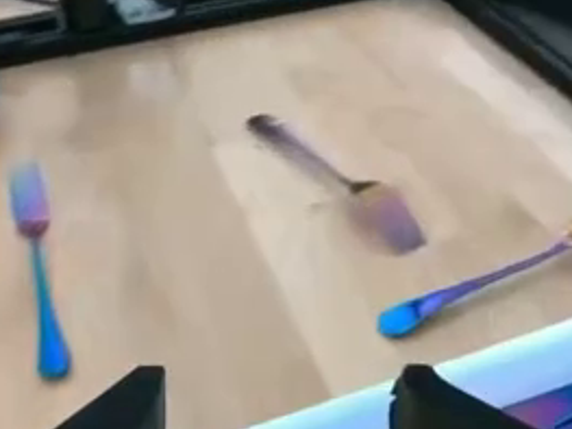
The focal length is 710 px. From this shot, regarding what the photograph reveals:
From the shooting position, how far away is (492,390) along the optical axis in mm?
357

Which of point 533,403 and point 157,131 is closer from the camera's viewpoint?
point 533,403

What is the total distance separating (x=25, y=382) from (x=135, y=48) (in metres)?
0.415

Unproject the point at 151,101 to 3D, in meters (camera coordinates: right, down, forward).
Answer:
(-0.122, -0.101, 0.631)

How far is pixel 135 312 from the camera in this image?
1.420 ft

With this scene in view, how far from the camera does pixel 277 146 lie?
1.879ft

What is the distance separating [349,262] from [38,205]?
235mm

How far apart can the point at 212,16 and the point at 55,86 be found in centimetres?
18.0

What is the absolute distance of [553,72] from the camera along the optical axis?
25.01 inches

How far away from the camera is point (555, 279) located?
455 millimetres

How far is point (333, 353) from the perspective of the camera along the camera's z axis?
1.336ft

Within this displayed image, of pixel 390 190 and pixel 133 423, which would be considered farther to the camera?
pixel 390 190

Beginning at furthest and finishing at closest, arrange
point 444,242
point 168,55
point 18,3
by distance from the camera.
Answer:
point 18,3
point 168,55
point 444,242

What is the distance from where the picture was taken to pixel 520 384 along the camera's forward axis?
1.187 feet

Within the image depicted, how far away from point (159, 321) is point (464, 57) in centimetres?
40.6

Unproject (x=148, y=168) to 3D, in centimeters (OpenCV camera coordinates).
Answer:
(-10.9, -3.5, 55.1)

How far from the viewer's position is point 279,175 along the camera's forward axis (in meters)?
0.542

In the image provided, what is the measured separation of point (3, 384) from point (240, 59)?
1.331 ft

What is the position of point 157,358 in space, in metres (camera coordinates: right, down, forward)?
(-0.076, 0.085, 0.405)

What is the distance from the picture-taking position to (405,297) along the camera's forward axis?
17.44 inches

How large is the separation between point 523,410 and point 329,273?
0.147 meters

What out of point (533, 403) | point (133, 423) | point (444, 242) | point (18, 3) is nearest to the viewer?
point (133, 423)
